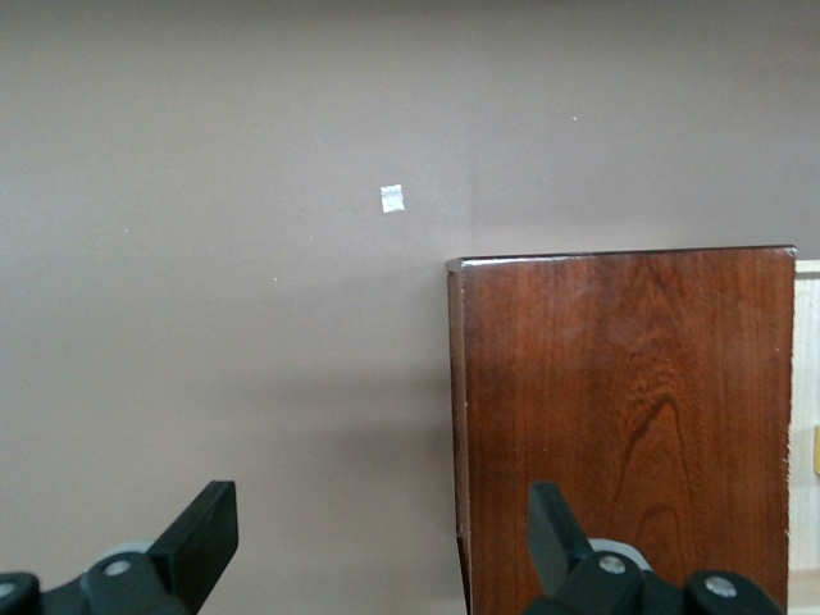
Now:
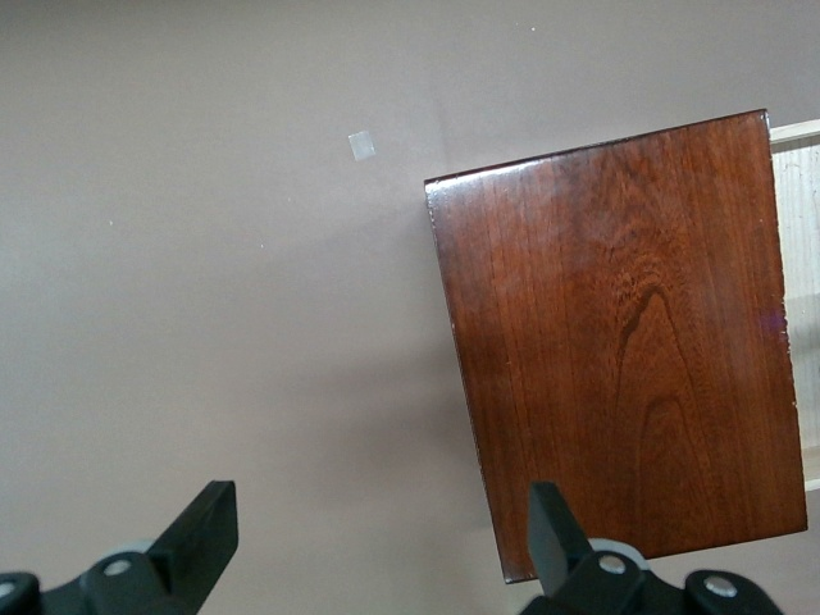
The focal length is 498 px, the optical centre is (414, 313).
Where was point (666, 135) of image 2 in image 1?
[699, 254]
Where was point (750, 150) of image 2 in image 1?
[775, 282]
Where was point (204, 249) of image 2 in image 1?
[216, 272]
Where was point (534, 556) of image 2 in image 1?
on the gripper
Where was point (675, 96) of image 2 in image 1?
[698, 204]
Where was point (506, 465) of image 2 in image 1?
[496, 552]
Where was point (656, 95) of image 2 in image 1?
[681, 200]
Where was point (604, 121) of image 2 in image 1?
[628, 215]
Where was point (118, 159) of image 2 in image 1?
[146, 169]
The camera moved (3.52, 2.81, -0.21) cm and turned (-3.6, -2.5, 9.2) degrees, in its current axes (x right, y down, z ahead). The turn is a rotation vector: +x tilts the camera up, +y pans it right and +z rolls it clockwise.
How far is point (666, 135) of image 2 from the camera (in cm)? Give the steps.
Match in image 1: (699, 254)
Lens distortion: small
With the camera's turn undone = (699, 254) rotated by (3.6, 2.5, -9.2) degrees = (716, 172)
Shift in x = 716 - 666 = 50 px
Pixels from centre = 716 - 414 = 302 px
Depth = (focal length * move right - pixels from centre * move ahead) / shift = (498 * 3.52 - 302 * (-0.21)) / 50 = (1752.96 - (-63.42)) / 50 = 1816.38 / 50 = 36.3 cm
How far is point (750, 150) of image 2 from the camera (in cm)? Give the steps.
Match in image 1: (775, 282)
Lens distortion: small
With the camera's turn undone = (775, 282) rotated by (3.6, 2.5, -9.2) degrees = (800, 187)
Shift in x = 800 - 750 = 50 px
Pixels from centre = 800 - 414 = 386 px
Depth = (focal length * move right - pixels from centre * move ahead) / shift = (498 * 3.52 - 386 * (-0.21)) / 50 = (1752.96 - (-81.06)) / 50 = 1834.02 / 50 = 36.7 cm
